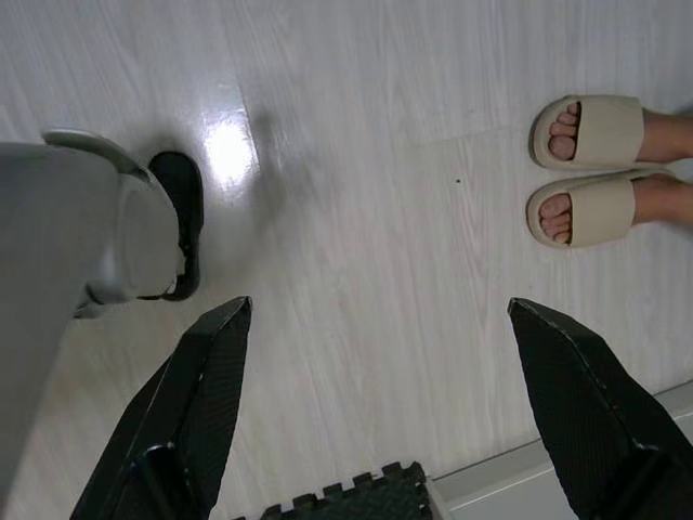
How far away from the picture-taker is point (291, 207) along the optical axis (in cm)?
60.9

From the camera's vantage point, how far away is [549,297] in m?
0.714

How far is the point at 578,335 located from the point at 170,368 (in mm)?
77

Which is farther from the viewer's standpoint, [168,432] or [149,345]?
[149,345]

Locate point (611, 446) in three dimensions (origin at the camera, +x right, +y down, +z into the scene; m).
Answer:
(0.043, 0.031, 0.070)

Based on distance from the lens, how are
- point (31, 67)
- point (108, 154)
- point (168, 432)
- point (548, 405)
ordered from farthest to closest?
1. point (31, 67)
2. point (108, 154)
3. point (548, 405)
4. point (168, 432)

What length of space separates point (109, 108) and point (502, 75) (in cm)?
51.8

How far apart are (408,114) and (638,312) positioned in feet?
1.771

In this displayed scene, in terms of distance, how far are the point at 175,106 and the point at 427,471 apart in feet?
2.337

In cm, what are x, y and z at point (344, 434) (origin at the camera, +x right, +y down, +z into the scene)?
(-0.2, 29.7, 71.6)

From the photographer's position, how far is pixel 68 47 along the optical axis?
0.505 metres

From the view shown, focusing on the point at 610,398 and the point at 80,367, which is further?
the point at 80,367

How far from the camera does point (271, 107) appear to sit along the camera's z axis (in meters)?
0.571

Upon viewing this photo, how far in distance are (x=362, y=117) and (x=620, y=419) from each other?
56.9cm

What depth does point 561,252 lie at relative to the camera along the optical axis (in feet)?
2.315

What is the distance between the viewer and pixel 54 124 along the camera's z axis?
520 mm

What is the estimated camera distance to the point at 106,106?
530 millimetres

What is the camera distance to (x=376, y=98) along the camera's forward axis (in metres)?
0.593

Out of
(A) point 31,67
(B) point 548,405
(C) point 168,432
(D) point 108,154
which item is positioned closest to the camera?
(C) point 168,432

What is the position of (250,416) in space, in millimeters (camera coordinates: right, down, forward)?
(-147, 251, 673)

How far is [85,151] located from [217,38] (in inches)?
14.10

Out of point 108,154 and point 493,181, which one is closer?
point 108,154

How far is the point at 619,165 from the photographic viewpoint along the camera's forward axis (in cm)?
62.3
